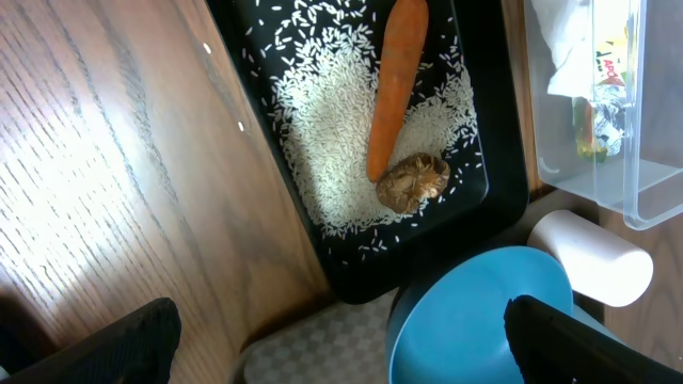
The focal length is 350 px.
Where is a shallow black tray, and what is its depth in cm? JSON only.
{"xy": [461, 222], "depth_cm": 32.6}
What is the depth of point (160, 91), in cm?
22.6
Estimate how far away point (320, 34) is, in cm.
24.3
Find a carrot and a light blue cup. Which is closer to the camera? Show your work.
Carrot: at (409, 17), depth ≈ 23.4 cm
Light blue cup: at (446, 340), depth ≈ 37.2 cm
Comparison: 23.4 < 37.2
Closer: carrot
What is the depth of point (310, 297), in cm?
30.9
